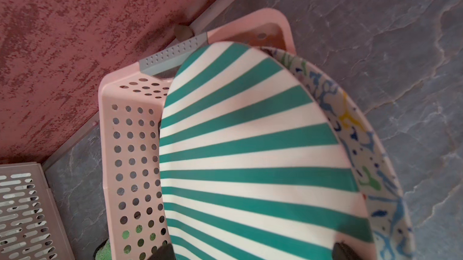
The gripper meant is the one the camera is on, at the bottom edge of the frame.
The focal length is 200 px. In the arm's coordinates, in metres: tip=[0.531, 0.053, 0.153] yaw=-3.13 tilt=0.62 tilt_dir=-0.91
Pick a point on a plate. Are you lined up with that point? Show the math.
Plate: pixel (262, 198)
Going straight down, the gripper lands at: (271, 232)
Gap right in the image ≈ -0.007 m
Gap up in the image ≈ 0.018 m
Image right, in the arm's axes = (cos(yaw), sin(yaw)) = (cos(-3.13), sin(-3.13)) = (-1.000, -0.012)
Image up, in the arm's axes = (-sin(yaw), cos(yaw)) = (0.012, -1.000)
Move = gap right × image right + gap up × image up = -0.007 × (-1.000, -0.012) + 0.018 × (0.012, -1.000) = (0.007, -0.018) m
New position = tip + move = (0.531, 0.053) + (0.007, -0.018) = (0.538, 0.035) m
Length of the move = √(0.007² + (-0.018)²) = 0.019 m
Lined up (within 0.02 m)? 0.019 < 0.02, so yes
